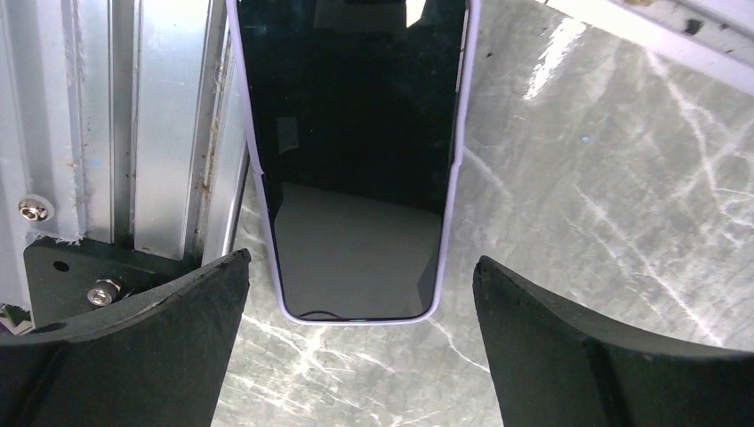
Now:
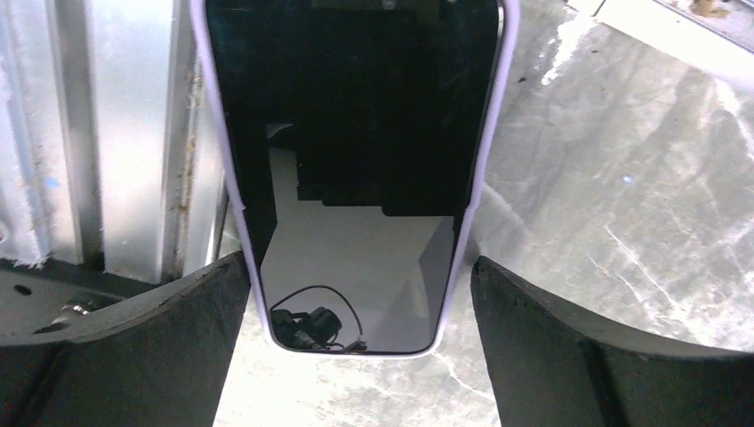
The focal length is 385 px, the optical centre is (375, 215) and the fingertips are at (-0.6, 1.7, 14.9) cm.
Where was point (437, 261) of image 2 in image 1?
[431, 225]
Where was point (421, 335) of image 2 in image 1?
[419, 298]
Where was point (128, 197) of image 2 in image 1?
[158, 180]
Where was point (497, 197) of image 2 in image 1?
[478, 160]
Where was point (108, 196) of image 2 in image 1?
[141, 178]
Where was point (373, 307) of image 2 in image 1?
[376, 270]
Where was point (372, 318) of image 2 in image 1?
[374, 282]
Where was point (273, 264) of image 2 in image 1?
[285, 230]
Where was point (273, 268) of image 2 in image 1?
[286, 234]
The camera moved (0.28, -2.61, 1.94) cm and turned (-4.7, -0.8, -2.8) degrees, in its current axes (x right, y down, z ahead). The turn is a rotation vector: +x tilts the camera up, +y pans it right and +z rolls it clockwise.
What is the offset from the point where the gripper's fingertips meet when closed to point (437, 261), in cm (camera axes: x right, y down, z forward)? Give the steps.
Match in image 1: (431, 225)
Lens distortion: small
Corrected for the turn = (431, 225) rotated by (4.7, 0.8, 2.8) degrees = (437, 196)
Shift in y = 196 - 261 = -65 px
Pixels from centre = 196 - 215 = -19 px
Depth = (focal length × move down - pixels from centre × move ahead) / shift = (385 × (-2.61) - (-19) × 1.94) / (-65) = (-1004.85 - (-36.86)) / (-65) = -967.99 / (-65) = 14.9 cm
Right of the camera = (x - centre x) × depth / focal length = (437 - 375) × 14.9 / 385 = 2.4 cm
Down from the camera = (y - centre y) × depth / focal length = (261 - 215) × 14.9 / 385 = 1.8 cm
From the fingertips = (right, down, depth) - fingertips = (2.4, 1.8, 14.9) - (-0.6, 1.7, 14.9) = (3.0, 0.1, 0.0) cm
Between the fingers? maybe
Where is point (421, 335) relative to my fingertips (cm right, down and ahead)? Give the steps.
Match in image 1: (419, 298)
Lens distortion: small
Corrected for the turn = (419, 298) rotated by (4.7, 0.8, 2.8) degrees = (420, 268)
Shift in y = 268 - 335 = -67 px
Pixels from centre = 268 - 215 = 53 px
Depth = (focal length × move down - pixels from centre × move ahead) / shift = (385 × (-2.61) - 53 × 1.94) / (-67) = (-1004.85 - 102.82) / (-67) = -1107.67 / (-67) = 16.5 cm
Right of the camera = (x - centre x) × depth / focal length = (421 - 375) × 16.5 / 385 = 2.0 cm
Down from the camera = (y - centre y) × depth / focal length = (335 - 215) × 16.5 / 385 = 5.1 cm
From the fingertips = (right, down, depth) - fingertips = (2.0, 5.1, 16.5) - (-0.6, 1.7, 14.9) = (2.6, 3.4, 1.6) cm
Between the fingers? no
